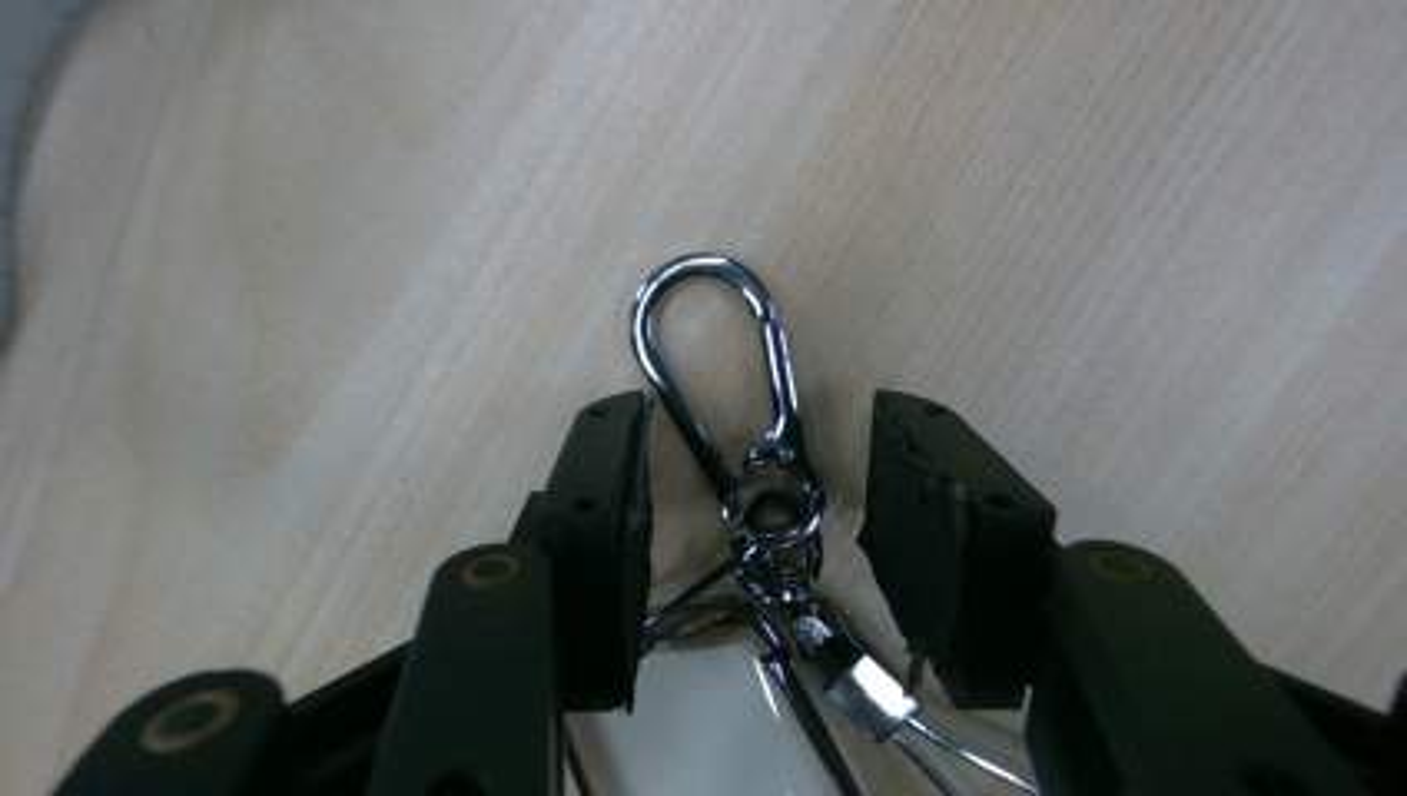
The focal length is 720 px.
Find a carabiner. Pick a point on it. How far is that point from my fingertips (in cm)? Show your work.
Where the fingertips would meet: pixel (765, 446), depth ≈ 11.4 cm
Carabiner: pixel (778, 452), depth ≈ 10.0 cm
Forward = object depth - fingertip depth = 10.0 - 11.4 = -1.4 cm
Right of the fingertips ≈ 0.1 cm
Down from the fingertips ≈ 0.0 cm
Straight-line distance = √(forward² + right² + down²) = √((-1.4)² + 0.1² + 0.0²) = 1.4 cm
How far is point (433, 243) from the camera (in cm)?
11.1
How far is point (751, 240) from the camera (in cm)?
11.0
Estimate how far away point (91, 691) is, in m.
0.125
